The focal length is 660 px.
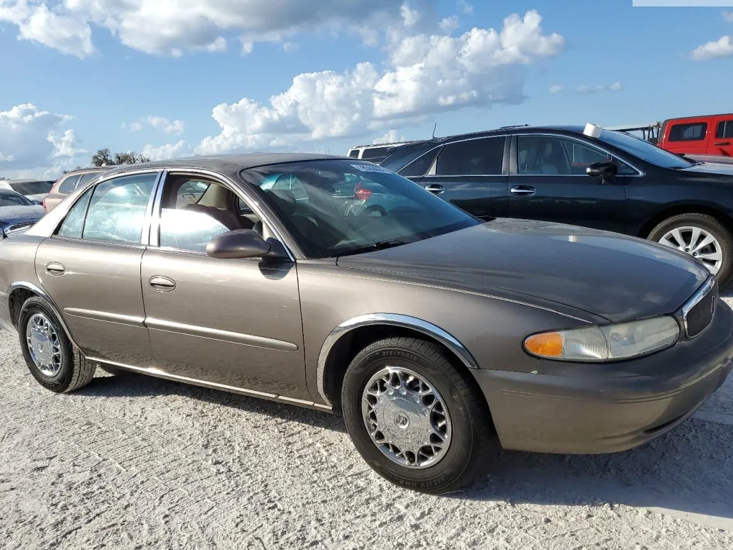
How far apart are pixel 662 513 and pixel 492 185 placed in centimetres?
454

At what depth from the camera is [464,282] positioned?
107 inches

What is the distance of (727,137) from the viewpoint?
44.9ft

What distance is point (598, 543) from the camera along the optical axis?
2396 millimetres

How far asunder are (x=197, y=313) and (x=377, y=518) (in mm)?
1435

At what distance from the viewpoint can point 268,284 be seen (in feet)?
10.4

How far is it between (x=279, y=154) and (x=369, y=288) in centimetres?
162

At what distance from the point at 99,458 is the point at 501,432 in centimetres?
208

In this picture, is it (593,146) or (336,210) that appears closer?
(336,210)

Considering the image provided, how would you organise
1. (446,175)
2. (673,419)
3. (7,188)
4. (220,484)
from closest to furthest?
(673,419)
(220,484)
(446,175)
(7,188)

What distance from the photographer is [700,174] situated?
5932 millimetres

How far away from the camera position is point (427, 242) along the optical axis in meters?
3.37

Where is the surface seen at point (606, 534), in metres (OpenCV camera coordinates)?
(0.89, 0.97, 2.45)

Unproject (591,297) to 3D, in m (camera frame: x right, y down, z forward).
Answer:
(0.89, 0.09, 2.61)

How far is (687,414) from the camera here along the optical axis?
262 cm

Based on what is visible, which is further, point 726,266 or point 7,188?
point 7,188

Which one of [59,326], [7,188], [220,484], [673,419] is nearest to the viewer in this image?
[673,419]

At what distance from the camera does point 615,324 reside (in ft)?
8.17

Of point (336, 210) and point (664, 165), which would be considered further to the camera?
point (664, 165)

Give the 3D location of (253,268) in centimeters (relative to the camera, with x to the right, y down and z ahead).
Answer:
(-55, -3, 325)

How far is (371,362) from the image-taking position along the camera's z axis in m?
2.86

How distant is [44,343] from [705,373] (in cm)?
399

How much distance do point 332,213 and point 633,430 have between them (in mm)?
1804
